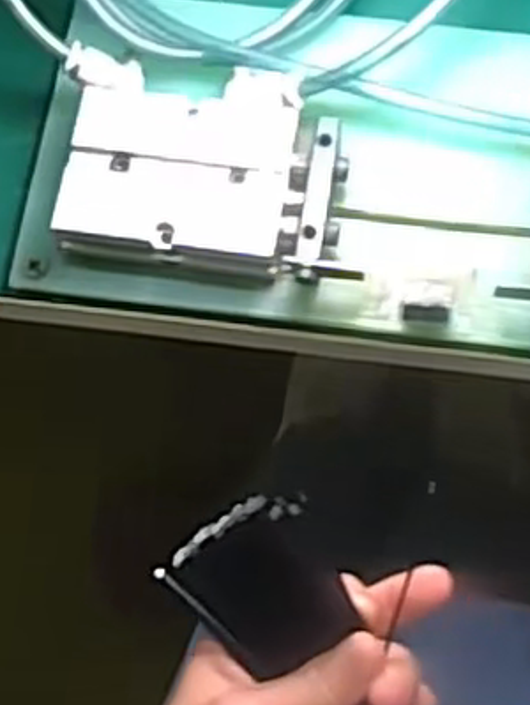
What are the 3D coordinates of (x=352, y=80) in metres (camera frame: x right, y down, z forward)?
(0.030, -0.093, 0.382)

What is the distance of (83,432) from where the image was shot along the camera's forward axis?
3.319 feet

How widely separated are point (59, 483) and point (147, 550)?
10.5 centimetres

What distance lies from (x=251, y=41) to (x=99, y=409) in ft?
2.138

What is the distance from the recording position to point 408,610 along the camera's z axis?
1.133 ft

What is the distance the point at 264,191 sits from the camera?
14.62 inches

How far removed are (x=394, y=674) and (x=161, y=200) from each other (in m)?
0.169

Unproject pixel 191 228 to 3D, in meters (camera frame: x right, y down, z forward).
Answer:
(-0.024, -0.040, 0.370)

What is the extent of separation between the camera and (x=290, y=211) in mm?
369

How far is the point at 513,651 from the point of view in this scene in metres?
0.566

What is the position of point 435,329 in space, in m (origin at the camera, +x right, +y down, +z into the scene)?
(0.057, -0.008, 0.372)

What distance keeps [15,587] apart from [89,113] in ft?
2.274

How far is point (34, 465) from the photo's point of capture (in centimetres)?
99.7

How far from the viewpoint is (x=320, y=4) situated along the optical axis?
0.402m

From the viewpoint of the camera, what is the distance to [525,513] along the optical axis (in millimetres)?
1077

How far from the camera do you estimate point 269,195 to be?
0.371m

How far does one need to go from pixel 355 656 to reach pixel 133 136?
0.186m

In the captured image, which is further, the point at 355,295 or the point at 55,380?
the point at 55,380

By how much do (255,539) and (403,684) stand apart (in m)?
0.671
